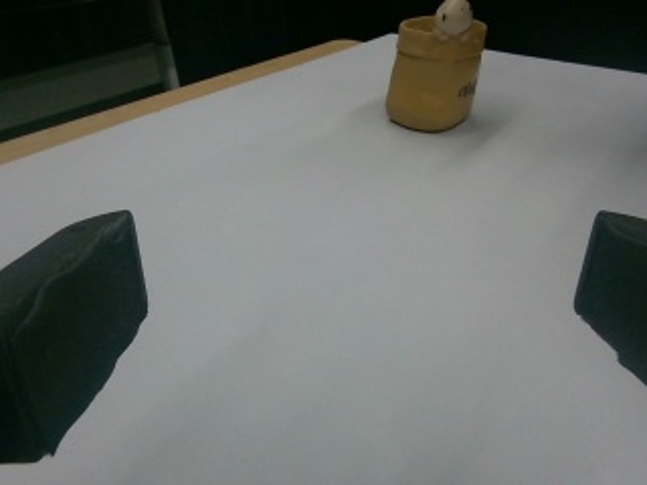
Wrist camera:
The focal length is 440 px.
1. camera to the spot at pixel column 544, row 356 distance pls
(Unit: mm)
Close to 191 millimeters.
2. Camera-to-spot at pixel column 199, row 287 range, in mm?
Its depth is about 231 millimeters.
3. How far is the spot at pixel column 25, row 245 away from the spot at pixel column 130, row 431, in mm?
Just about 158 millimeters.
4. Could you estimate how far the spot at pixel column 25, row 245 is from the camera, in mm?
Approximately 263 millimeters.
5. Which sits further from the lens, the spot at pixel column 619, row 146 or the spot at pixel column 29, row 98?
The spot at pixel column 29, row 98 is the more distant one.
